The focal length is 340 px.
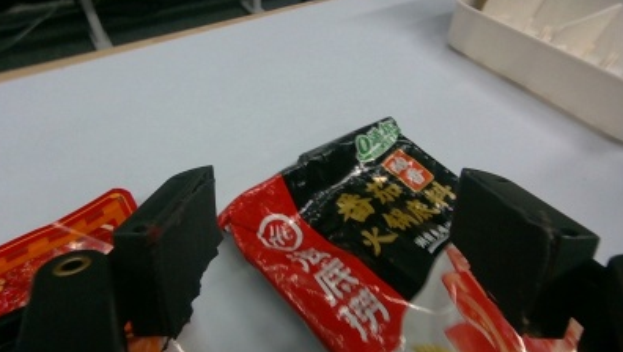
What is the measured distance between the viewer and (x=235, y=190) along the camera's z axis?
0.235 meters

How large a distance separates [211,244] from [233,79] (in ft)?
0.849

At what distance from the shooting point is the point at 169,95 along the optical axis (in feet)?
0.975

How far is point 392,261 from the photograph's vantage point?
0.579ft

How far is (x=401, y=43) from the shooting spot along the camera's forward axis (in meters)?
0.395

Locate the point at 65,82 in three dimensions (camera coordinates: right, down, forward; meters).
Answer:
(-0.219, -0.083, 0.296)

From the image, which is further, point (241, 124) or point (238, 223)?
point (241, 124)

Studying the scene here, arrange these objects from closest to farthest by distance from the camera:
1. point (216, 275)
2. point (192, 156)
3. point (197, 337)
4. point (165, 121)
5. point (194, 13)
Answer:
1. point (197, 337)
2. point (216, 275)
3. point (192, 156)
4. point (165, 121)
5. point (194, 13)

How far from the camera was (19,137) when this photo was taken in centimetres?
24.9

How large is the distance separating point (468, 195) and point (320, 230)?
0.116 meters

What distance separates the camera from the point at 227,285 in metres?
0.191

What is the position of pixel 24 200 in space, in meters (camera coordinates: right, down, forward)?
(-0.186, 0.016, 0.215)

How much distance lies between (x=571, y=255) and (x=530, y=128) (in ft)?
0.953

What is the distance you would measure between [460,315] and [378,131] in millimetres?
131

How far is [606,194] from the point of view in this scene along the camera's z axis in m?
0.263

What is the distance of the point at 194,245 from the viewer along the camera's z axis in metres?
0.081

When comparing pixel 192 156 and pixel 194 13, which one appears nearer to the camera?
pixel 192 156
